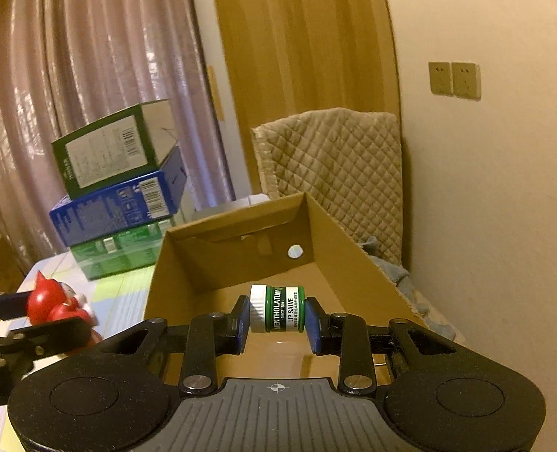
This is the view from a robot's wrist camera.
Pixel [114, 89] and pixel [248, 301]: which is further from the camera? Reply in plain English.
Answer: Pixel [114, 89] is farther.
Distance of the figurine at pixel [56, 306] relative to the box at pixel [212, 274]? Reply in plain English.
Answer: 0.297 m or so.
Which is nearer to us in this shot, the box at pixel [212, 274] or the figurine at pixel [56, 306]? Reply in plain English.
Answer: Should be the figurine.
